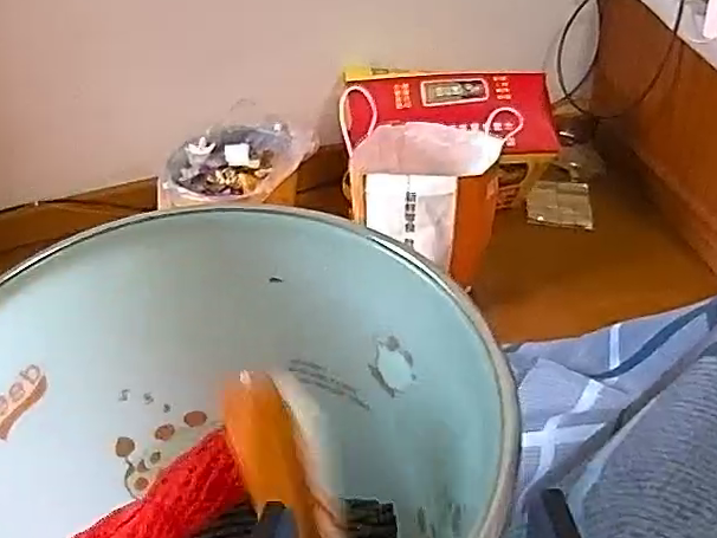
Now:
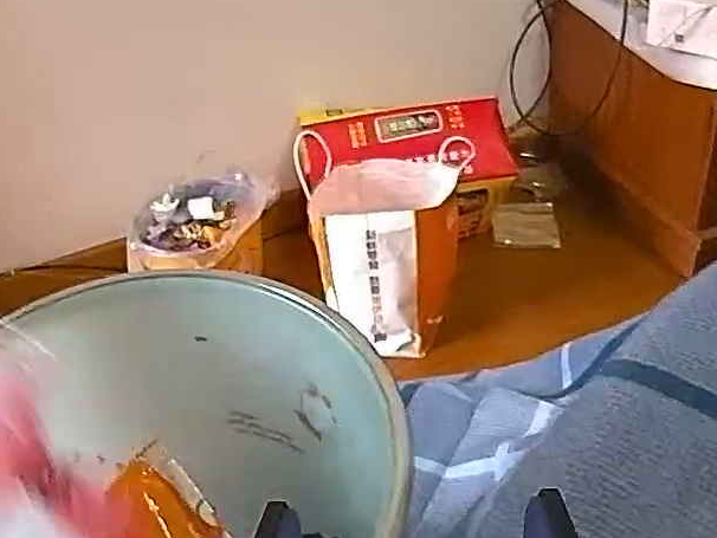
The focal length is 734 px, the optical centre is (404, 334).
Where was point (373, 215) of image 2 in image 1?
[414, 178]
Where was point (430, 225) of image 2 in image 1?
[470, 193]
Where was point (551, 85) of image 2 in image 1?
[598, 68]
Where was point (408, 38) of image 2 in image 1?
[460, 5]
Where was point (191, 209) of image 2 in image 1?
[226, 155]
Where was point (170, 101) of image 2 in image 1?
[215, 44]
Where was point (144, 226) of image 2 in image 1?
[177, 168]
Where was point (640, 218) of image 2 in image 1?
[675, 208]
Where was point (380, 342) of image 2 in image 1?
hidden
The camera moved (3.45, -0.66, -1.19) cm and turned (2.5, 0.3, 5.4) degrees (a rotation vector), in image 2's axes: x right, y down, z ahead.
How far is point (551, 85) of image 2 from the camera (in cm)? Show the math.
Match in image 1: (598, 68)
Lens distortion: too large to triangulate
Depth by eye ≈ 141.0 cm
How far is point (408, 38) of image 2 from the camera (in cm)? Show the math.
Match in image 1: (460, 5)
Lens distortion: too large to triangulate
Depth by eye ≈ 128.1 cm
